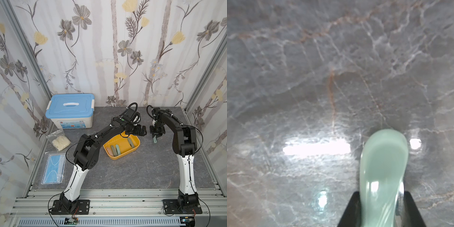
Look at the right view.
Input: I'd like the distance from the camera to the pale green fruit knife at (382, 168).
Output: Depth: 3 inches.
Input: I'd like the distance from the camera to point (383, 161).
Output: Depth: 3 inches.
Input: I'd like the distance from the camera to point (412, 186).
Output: Depth: 4 inches.
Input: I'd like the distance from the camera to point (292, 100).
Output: Depth: 3 inches.
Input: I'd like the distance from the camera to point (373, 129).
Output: Depth: 3 inches.
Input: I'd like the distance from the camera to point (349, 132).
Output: Depth: 3 inches.
